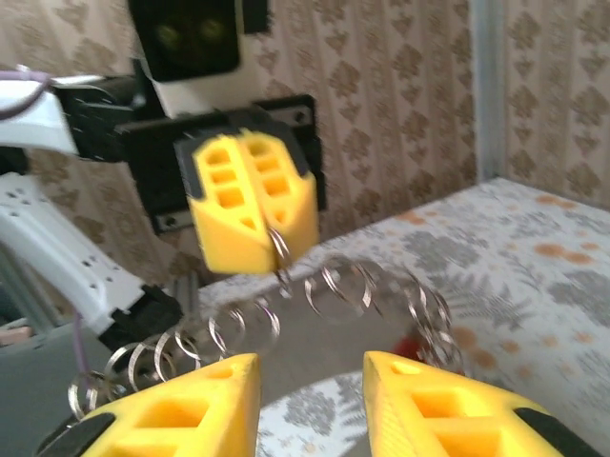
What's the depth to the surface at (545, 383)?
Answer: It's 38.4 centimetres away.
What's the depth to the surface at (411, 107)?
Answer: It's 80.2 centimetres away.
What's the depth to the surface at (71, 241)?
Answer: It's 41.4 centimetres away.
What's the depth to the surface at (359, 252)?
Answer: It's 70.1 centimetres away.
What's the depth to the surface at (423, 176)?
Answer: It's 87.6 centimetres away.
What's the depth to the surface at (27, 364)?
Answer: It's 63.3 centimetres away.
